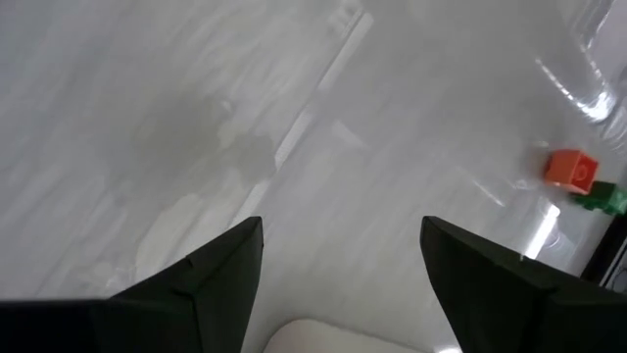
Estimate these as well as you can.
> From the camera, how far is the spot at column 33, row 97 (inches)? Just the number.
6
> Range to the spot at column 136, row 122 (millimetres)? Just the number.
170
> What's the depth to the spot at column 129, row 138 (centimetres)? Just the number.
17
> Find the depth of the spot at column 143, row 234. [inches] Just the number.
7
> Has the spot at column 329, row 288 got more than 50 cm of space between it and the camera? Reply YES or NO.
NO
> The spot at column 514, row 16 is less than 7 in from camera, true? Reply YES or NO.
NO
